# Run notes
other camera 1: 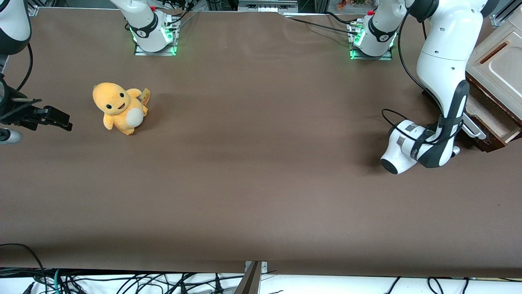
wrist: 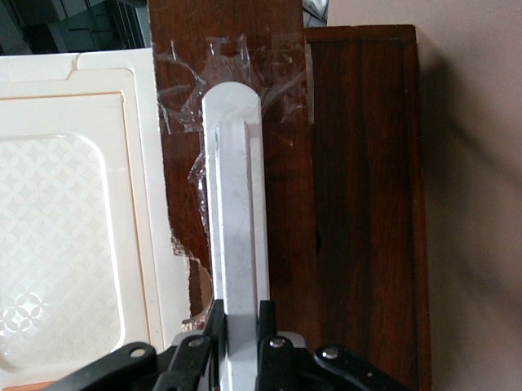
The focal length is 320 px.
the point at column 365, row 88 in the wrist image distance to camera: 26.3 cm
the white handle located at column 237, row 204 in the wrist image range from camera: 13.7 cm
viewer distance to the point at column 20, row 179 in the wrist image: 26.6 cm
